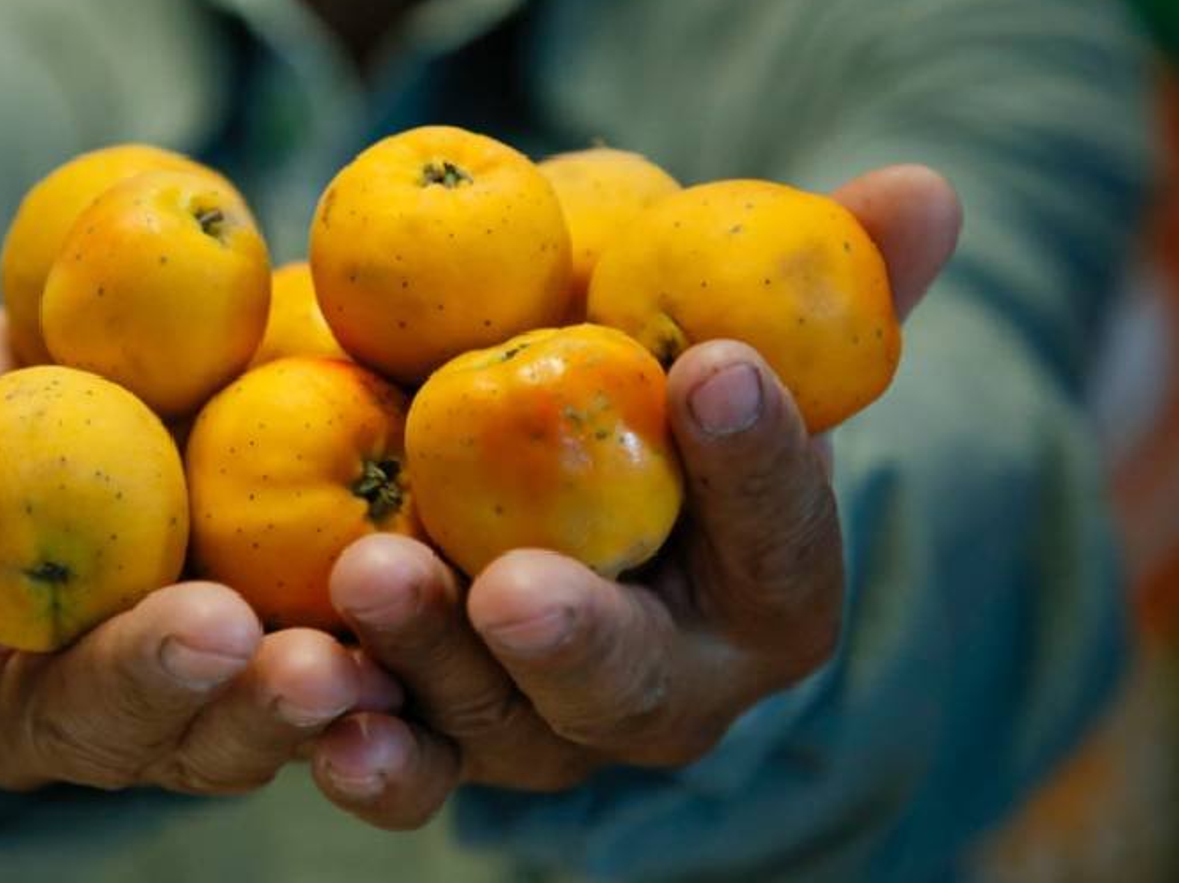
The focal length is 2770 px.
Okay, and how long is the orange-blushed fruit at (759, 289)? 4.8 cm
Depth estimate for the orange-blushed fruit at (759, 289), please. 44.4 cm
dist the orange-blushed fruit at (759, 289) to the pile of fruit at (369, 367)? 6.7 cm
